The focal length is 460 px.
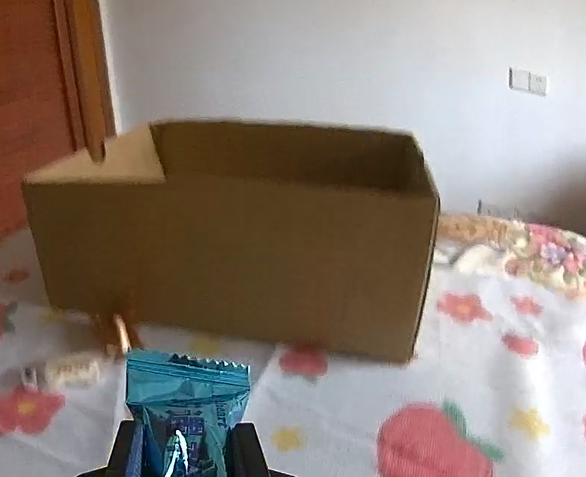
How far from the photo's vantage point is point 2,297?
374 mm

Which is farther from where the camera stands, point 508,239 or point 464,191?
point 464,191

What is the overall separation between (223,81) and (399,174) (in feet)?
5.656

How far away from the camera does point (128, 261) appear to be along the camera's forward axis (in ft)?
1.053

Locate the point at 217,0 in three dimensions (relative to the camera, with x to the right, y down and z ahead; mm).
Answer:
(-276, -1085, 1872)

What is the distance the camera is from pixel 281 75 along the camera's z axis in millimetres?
1957

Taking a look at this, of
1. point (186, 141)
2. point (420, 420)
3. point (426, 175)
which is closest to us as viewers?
point (420, 420)

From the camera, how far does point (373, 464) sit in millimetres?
231

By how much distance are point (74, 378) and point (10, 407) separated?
50 millimetres

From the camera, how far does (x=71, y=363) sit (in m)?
0.277

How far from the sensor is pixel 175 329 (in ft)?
1.118

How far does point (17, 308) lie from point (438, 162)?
186.3cm

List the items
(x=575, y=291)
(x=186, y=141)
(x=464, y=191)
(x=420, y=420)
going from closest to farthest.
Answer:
(x=420, y=420), (x=186, y=141), (x=575, y=291), (x=464, y=191)

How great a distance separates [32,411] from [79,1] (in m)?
2.081

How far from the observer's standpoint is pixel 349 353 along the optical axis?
32.1 centimetres

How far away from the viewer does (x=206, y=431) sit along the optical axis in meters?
0.108

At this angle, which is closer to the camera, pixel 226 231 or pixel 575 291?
pixel 226 231

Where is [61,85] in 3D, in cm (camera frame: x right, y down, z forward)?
(-58.4, -43.2, 107.0)

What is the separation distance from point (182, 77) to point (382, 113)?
92.7 cm

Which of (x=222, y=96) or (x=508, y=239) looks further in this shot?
(x=222, y=96)

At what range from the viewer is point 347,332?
313 mm

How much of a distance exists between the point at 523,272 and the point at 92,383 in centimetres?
103.8

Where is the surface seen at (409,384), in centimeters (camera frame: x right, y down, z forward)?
(8.3, 9.5, 29.7)
